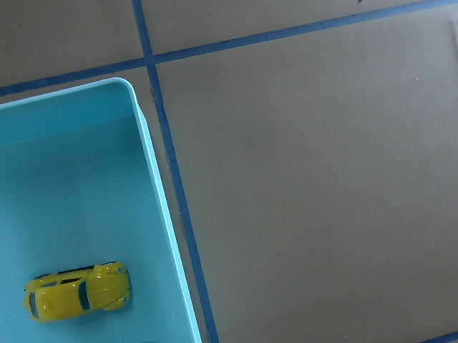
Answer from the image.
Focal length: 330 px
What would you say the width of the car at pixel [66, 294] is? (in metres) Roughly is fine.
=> About 0.05 metres
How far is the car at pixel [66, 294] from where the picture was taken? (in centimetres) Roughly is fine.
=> About 33 centimetres
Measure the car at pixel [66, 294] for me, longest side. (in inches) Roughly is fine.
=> About 4 inches
